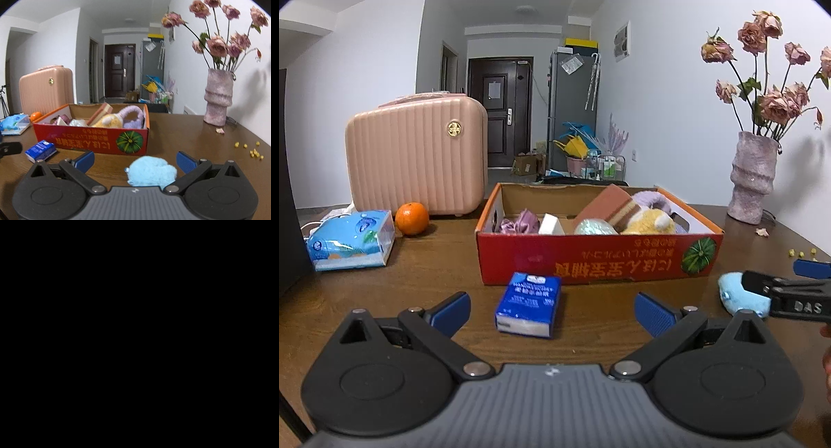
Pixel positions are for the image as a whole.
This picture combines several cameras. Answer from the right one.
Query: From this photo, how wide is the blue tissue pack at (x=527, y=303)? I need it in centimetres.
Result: 5.6 cm
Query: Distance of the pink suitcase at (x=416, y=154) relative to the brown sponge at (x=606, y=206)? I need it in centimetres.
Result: 35.2 cm
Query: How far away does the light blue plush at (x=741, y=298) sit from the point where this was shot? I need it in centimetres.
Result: 22.9 cm
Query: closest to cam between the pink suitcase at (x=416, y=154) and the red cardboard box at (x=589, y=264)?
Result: the red cardboard box
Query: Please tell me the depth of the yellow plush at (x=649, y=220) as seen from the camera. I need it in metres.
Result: 0.321 m
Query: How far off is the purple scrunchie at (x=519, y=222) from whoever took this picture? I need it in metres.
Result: 0.348 m
